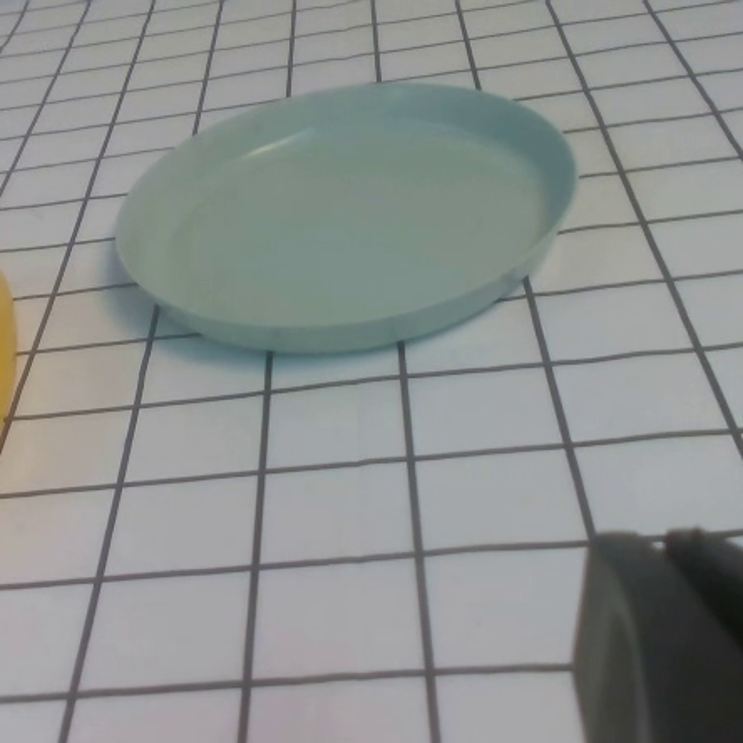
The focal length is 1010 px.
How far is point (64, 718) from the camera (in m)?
0.30
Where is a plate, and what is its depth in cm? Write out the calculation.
Location: (362, 216)
Opposite edges: (124, 264), (575, 174)
Size in pixels = √((575 - 124)² + (264 - 174)²) = 460 px
True size ≈ 20.6 cm
Distance = focal length · true size / size in pixels = 1010 · 20.6 / 460 = 45.2 cm
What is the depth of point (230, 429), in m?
0.39
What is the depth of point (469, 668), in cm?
28.7
